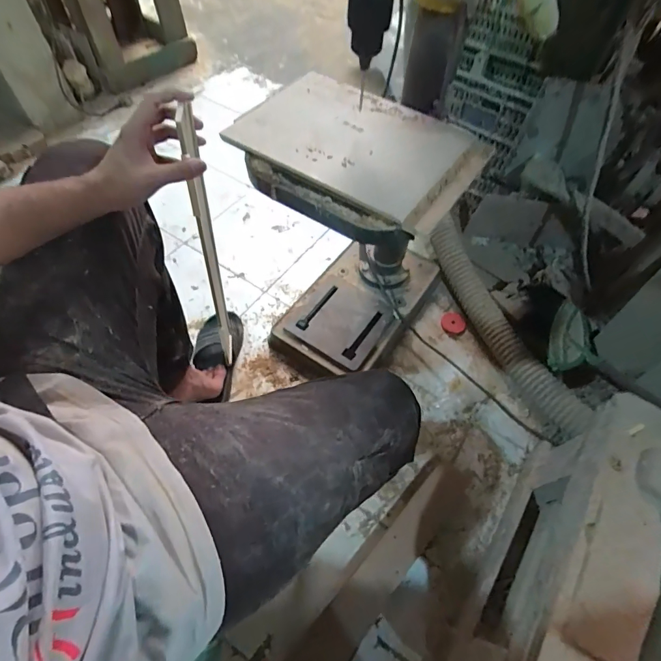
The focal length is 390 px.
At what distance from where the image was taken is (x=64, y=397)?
0.39 meters

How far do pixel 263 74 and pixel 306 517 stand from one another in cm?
190.3

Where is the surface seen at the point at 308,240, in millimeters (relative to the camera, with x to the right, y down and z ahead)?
(-64, -264, 1161)

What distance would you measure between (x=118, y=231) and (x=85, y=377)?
16.6cm

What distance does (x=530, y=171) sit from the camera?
0.90 m

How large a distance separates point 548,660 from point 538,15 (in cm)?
69.9

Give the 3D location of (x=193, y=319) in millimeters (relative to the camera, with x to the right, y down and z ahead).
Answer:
(-344, -29, 988)

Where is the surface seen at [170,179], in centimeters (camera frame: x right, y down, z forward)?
(-17.0, -16.1, 42.0)

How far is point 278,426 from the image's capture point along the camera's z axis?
0.44m

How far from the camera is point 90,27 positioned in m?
1.35

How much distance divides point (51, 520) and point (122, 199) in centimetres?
31.9

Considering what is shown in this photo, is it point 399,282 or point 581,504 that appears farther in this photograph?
point 399,282

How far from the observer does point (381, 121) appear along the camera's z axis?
0.56 m

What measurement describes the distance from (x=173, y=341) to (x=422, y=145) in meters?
0.51

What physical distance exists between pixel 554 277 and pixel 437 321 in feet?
1.08

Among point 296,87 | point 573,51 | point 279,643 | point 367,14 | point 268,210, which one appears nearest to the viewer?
point 367,14

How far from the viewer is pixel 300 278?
1076mm

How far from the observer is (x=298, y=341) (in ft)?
3.03

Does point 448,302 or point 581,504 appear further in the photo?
point 448,302

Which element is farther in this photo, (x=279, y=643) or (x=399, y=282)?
(x=399, y=282)

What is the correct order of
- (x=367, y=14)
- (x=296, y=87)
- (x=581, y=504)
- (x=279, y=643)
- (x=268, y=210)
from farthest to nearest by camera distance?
(x=268, y=210)
(x=279, y=643)
(x=296, y=87)
(x=581, y=504)
(x=367, y=14)

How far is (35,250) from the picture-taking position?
41.3 centimetres

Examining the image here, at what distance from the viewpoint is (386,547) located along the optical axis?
27.78 inches
